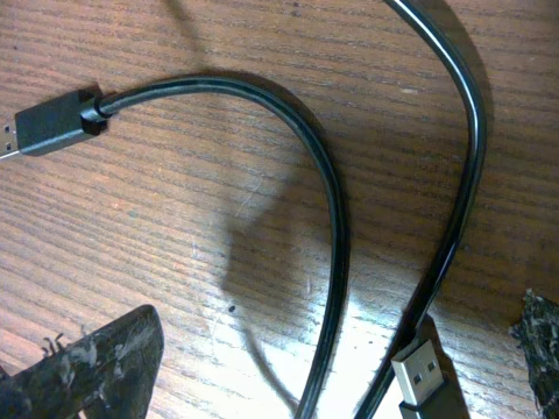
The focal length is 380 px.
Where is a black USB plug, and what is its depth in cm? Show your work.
Position in the image: (65, 120)
Edges: (41, 104), (57, 149)
Apparent span = √((57 - 41)² + (149 - 104)²) = 48 px
Physical span ≈ 1.5 cm
Distance = focal length × physical span / apparent span = 380 × 1.5 / 48 = 11.9 cm
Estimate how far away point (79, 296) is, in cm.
13.5
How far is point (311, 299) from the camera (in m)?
0.11
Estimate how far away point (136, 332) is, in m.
0.08
